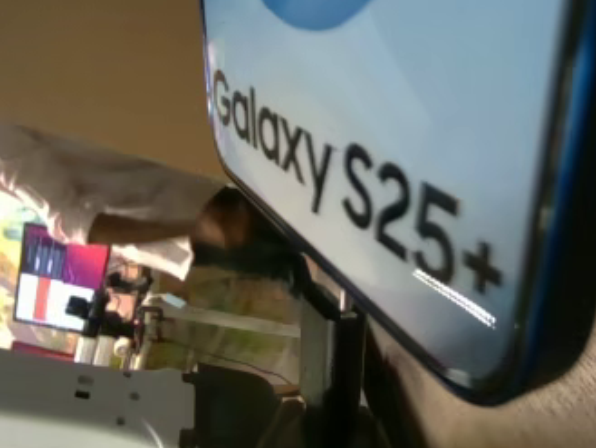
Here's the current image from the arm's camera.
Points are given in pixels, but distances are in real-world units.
1. How far is it from the spot at pixel x=515, y=95 over to the spot at pixel x=8, y=403?
about 349mm
2. Going by depth from the camera, is the spot at pixel x=93, y=438 the nearer one relative to the spot at pixel x=227, y=49?
no
3. I'd like to know the distance between the spot at pixel x=109, y=274 and the spot at pixel x=124, y=100.
about 1791mm
